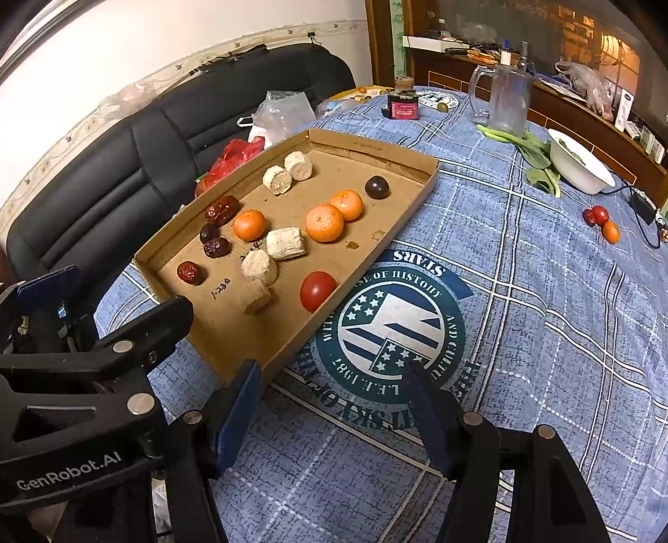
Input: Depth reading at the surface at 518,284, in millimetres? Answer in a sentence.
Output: In camera coordinates, the surface at 518,284 has a depth of 208mm.
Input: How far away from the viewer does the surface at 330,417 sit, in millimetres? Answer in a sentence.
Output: The surface at 330,417 has a depth from the camera of 163mm.
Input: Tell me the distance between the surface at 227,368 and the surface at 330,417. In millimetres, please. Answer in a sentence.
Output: In the real scene, the surface at 227,368 and the surface at 330,417 are separated by 87mm, point to point.
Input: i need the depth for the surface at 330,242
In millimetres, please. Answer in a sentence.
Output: The camera sees the surface at 330,242 at a depth of 257mm.
